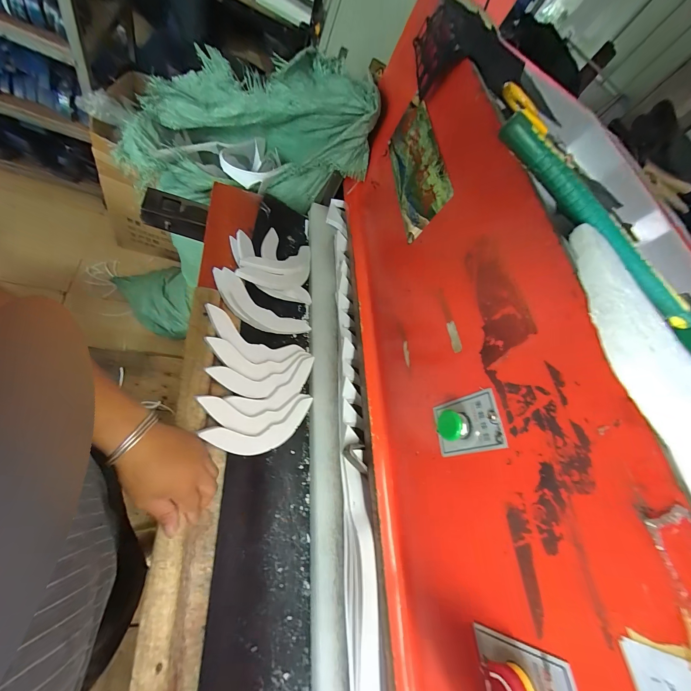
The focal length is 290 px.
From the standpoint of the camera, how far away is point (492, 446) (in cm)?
29.8

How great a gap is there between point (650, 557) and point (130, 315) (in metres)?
1.746

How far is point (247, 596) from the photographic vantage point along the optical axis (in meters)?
0.390

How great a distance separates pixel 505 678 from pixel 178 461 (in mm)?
367

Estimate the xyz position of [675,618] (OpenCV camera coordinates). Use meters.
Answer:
(0.198, 0.164, 0.175)

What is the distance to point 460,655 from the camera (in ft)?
1.022

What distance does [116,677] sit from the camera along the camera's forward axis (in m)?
0.881

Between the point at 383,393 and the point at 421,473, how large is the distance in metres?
0.377

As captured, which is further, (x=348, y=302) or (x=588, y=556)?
(x=348, y=302)

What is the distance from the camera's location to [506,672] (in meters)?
0.239

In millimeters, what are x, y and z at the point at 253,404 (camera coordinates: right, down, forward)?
(-148, 95, 474)

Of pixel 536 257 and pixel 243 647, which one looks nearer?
pixel 536 257

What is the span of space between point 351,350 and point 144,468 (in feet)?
1.190

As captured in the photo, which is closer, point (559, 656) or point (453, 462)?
point (559, 656)

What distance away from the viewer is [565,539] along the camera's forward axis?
0.760 ft

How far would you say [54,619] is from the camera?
0.182 meters

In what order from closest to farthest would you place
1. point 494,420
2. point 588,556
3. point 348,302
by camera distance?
1. point 588,556
2. point 494,420
3. point 348,302

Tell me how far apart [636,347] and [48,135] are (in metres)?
1.973

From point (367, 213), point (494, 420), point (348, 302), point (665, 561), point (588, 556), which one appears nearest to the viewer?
point (665, 561)

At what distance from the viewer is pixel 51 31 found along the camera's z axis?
892mm

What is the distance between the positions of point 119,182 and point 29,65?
17.84 inches

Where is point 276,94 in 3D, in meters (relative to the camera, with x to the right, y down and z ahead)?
(-0.147, -0.537, 0.627)

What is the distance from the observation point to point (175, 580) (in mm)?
337
